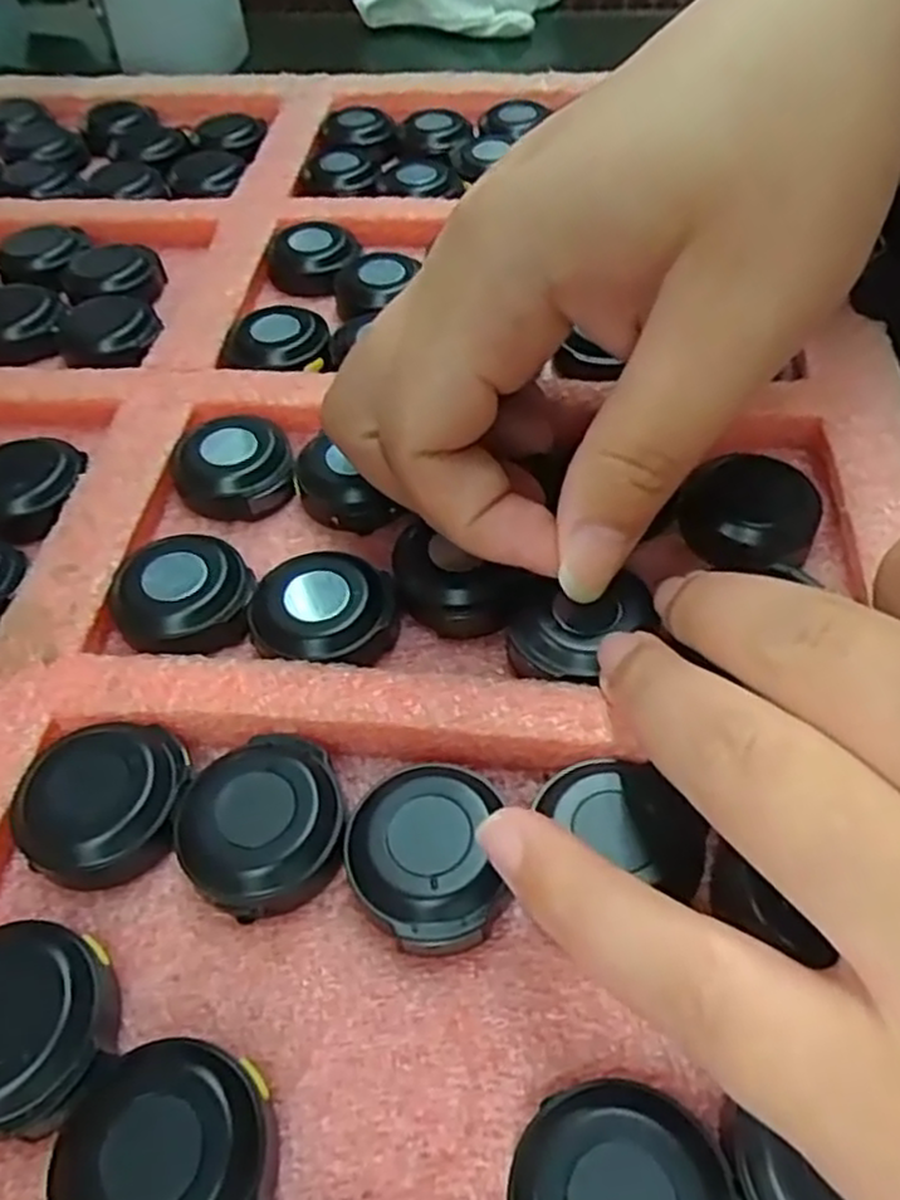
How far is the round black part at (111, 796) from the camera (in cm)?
15.4
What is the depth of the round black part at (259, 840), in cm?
15.1
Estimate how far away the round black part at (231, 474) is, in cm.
21.2
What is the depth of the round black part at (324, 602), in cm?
18.0
